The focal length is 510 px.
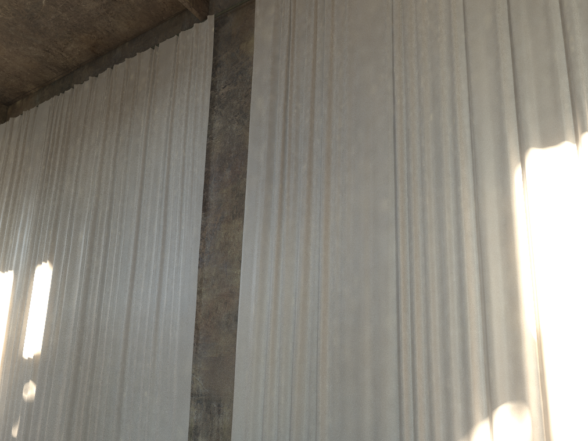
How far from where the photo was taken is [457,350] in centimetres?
574

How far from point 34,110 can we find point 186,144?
5.92m

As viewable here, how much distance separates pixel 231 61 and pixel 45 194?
5.42m

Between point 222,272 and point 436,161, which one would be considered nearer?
point 436,161

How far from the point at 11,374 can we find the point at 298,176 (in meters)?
7.56

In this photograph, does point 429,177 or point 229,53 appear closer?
point 429,177

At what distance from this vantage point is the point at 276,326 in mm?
7193

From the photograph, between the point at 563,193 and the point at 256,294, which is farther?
the point at 256,294

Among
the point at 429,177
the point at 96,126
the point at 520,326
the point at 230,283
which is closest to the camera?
the point at 520,326

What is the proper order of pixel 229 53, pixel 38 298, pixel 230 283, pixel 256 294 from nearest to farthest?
pixel 256 294 < pixel 230 283 < pixel 229 53 < pixel 38 298

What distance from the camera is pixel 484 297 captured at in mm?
5744

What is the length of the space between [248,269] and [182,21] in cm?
596

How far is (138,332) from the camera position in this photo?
342 inches

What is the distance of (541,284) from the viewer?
17.9 ft

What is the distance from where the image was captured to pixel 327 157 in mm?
7626

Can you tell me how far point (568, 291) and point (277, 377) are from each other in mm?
3804

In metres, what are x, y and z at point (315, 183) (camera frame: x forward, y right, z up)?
(7.68, 0.32, 0.54)

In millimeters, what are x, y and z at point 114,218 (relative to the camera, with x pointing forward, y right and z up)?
(10054, -3506, 38)

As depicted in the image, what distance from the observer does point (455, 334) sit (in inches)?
228

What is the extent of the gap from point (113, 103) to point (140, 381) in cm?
609

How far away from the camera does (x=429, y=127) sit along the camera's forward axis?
691cm

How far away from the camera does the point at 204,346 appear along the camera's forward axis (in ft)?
26.3

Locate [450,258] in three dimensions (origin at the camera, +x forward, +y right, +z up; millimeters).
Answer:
(6137, 1878, -461)
